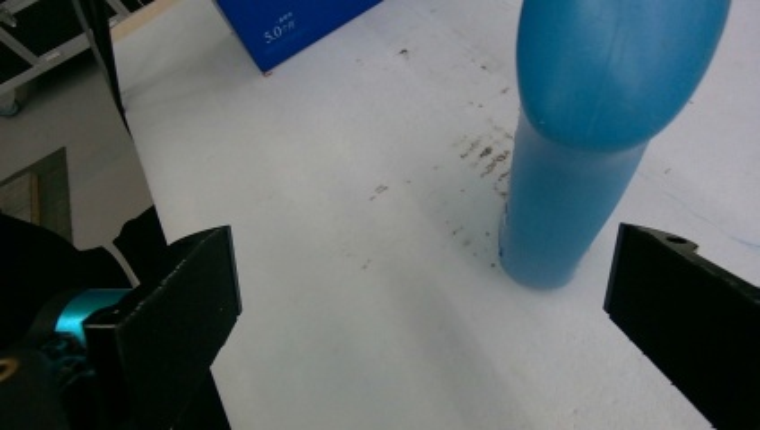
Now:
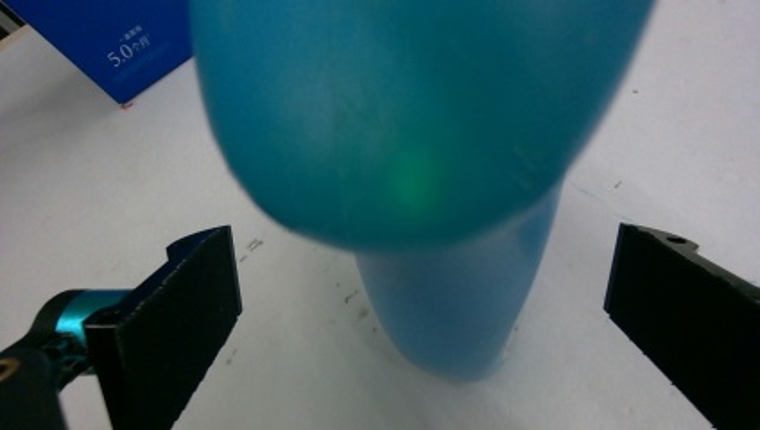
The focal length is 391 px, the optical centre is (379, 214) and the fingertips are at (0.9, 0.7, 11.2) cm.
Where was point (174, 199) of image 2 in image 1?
[314, 150]
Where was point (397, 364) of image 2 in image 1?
[488, 276]
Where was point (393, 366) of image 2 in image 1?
[485, 277]
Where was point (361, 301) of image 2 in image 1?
[465, 234]
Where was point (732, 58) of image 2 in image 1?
out of view
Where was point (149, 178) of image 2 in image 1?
[292, 132]
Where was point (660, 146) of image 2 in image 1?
[705, 145]
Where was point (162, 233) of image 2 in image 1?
[306, 174]
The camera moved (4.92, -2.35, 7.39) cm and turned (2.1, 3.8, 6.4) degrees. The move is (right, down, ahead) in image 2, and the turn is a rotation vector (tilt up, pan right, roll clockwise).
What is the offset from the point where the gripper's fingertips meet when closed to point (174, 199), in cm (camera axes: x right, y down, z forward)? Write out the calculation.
Same point in image 1: (314, 150)
Lens distortion: small
Without the rotation = (314, 150) rotated by (-2.1, -3.8, -6.4) degrees = (281, 173)
Parallax in x = 281 - 174 = 107 px
Pixels from centre = 281 - 379 = -98 px
Depth = (focal length * move right - pixels from centre * move ahead) / parallax = (391 * 4.92 - (-98) * 7.39) / 107 = (1923.72 - (-724.22)) / 107 = 2647.94 / 107 = 24.7 cm
Right of the camera = (x - centre x) * depth / focal length = (174 - 379) * 24.7 / 391 = -13.0 cm
Down from the camera = (y - centre y) * depth / focal length = (199 - 214) * 24.7 / 391 = -0.9 cm
From the fingertips = (right, down, depth) - fingertips = (-13.0, -0.9, 24.7) - (0.9, 0.7, 11.2) = (-13.9, -1.6, 13.5) cm
Would the fingertips close on that exact spot? no
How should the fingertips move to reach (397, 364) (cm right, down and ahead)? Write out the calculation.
Same point in image 1: (488, 276)
Lens distortion: small
Without the rotation = (488, 276) rotated by (-2.1, -3.8, -6.4) degrees = (468, 279)
Parallax in y = 279 - 364 = -85 px
Pixels from centre = 279 - 214 = 65 px
Depth = (focal length * move down - pixels from centre * move ahead) / parallax = (391 * (-2.35) - 65 * 7.39) / (-85) = (-918.85 - 480.35) / (-85) = -1399.2 / (-85) = 16.5 cm
Right of the camera = (x - centre x) * depth / focal length = (397 - 379) * 16.5 / 391 = 0.8 cm
Down from the camera = (y - centre y) * depth / focal length = (364 - 214) * 16.5 / 391 = 6.3 cm
From the fingertips = (right, down, depth) - fingertips = (0.8, 6.3, 16.5) - (0.9, 0.7, 11.2) = (-0.1, 5.6, 5.3) cm
Would the fingertips close on that exact spot? no
